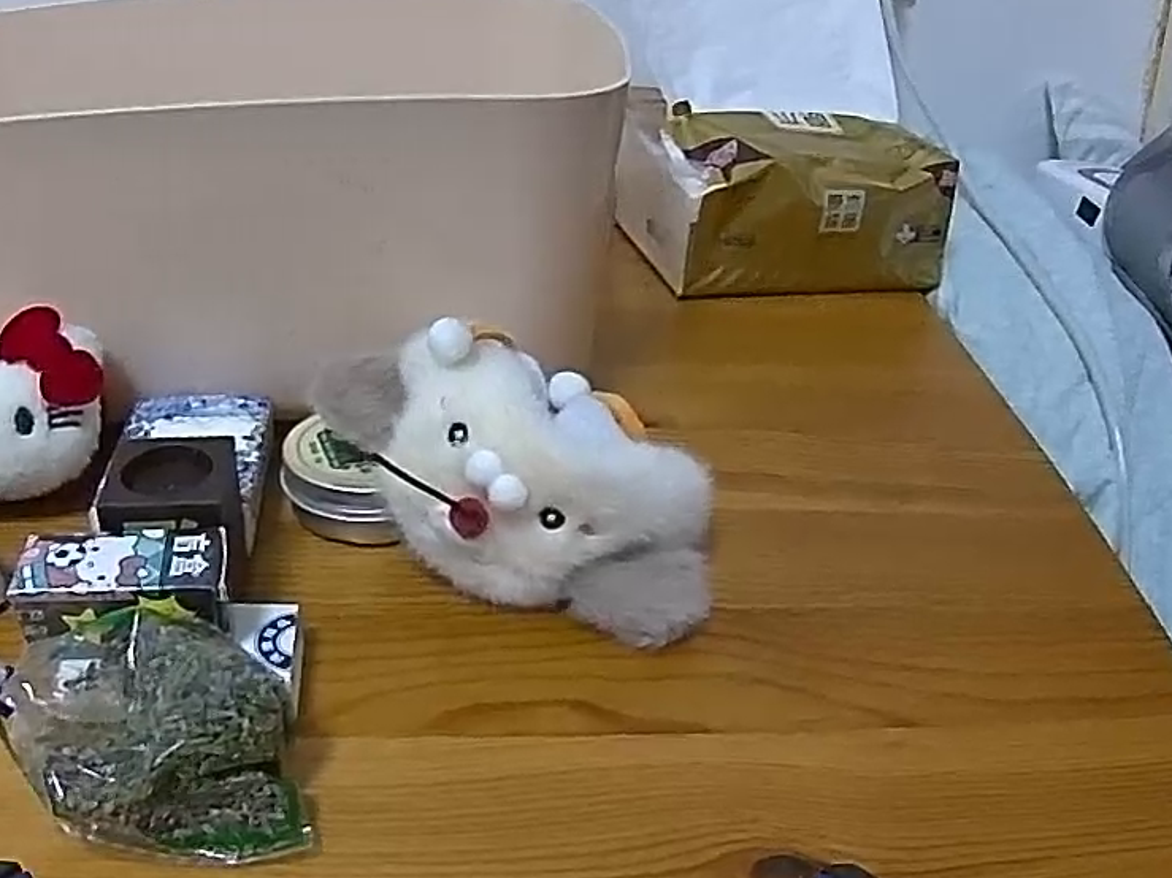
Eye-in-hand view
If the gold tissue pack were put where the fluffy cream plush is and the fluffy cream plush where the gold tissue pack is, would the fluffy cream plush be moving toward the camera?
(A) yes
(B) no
B
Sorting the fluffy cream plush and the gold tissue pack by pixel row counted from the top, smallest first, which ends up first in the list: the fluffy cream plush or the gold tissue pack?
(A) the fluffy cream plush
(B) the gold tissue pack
B
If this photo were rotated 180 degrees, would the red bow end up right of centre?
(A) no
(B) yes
B
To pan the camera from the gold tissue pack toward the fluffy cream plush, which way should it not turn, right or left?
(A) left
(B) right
B
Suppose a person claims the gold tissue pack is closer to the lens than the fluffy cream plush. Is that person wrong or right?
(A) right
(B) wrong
B
